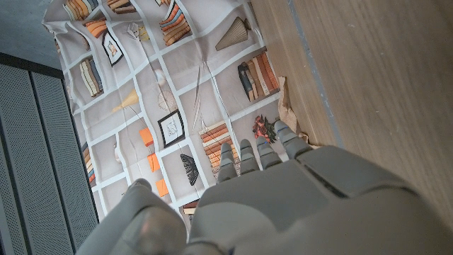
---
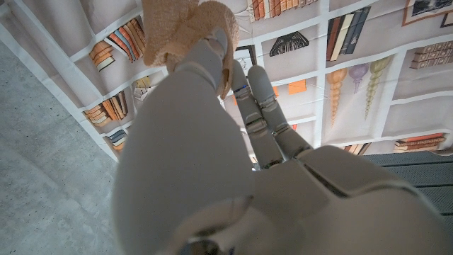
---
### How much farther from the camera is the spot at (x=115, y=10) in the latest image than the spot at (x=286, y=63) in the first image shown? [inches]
4.2

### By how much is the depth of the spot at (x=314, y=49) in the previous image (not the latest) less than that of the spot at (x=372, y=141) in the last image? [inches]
15.1

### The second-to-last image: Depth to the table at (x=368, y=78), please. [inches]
6.1

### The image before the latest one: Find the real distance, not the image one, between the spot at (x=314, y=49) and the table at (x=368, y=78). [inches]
4.2

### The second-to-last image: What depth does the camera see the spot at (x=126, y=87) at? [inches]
25.3

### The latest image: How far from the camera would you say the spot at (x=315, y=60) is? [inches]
19.3

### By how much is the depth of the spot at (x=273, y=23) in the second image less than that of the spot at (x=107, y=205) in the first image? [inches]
7.9

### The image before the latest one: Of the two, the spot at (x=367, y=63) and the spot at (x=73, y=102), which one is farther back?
spot at (x=73, y=102)

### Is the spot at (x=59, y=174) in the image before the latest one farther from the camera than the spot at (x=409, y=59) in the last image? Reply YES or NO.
YES

